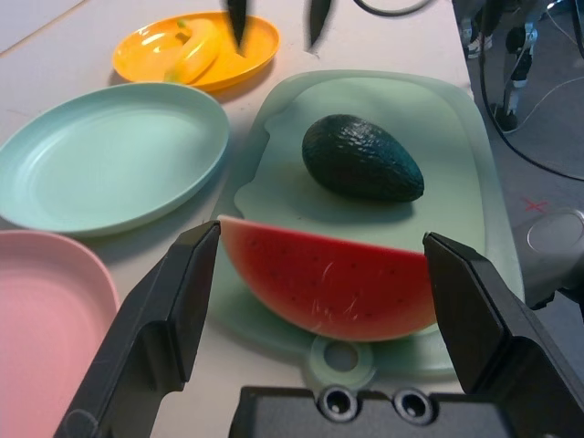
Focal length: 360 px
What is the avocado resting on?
a pale green cutting board
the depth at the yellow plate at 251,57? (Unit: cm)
44.0cm.
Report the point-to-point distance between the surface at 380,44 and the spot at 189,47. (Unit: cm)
23.6cm.
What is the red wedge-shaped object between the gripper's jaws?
a watermelon slice
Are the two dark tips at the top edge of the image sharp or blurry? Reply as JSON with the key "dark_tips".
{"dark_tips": "blurry"}
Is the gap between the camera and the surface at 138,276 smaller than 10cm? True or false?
False.
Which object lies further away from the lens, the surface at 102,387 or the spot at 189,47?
The spot at 189,47.
